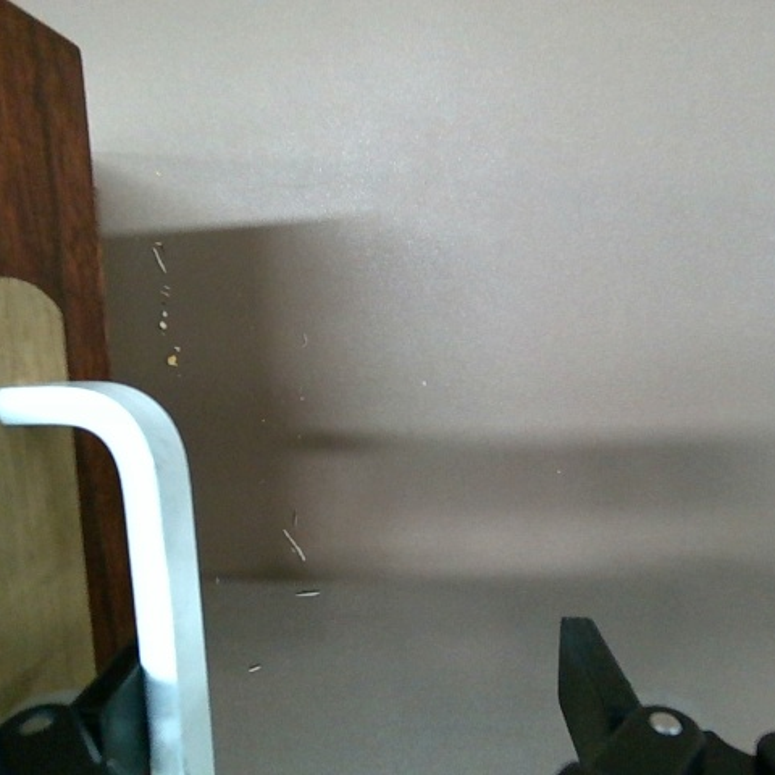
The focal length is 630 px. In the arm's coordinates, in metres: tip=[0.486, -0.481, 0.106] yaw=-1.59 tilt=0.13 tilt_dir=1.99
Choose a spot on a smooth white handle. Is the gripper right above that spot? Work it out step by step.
Smooth white handle: at (123, 415)
Going straight down, the gripper lands at: (424, 498)
Error right in the image ~ -0.039 m
Error up in the image ~ 0.065 m
Image right, in the arm's axes = (cos(yaw), sin(yaw)) = (cos(-1.59), sin(-1.59)) = (-0.019, -1.000)
Image up, in the arm's axes = (-sin(yaw), cos(yaw)) = (1.000, -0.019)
Move = error right * image right + error up * image up = -0.039 * (-0.019, -1.000) + 0.065 * (1.000, -0.019) = (0.066, 0.038) m
Target = tip + move = (0.486, -0.481) + (0.066, 0.038) = (0.552, -0.443) m
Length of the move = sqrt(0.066**2 + 0.038**2) = 0.076 m
Lined up (within 0.02 m)? 0.076 >= 0.02, so no
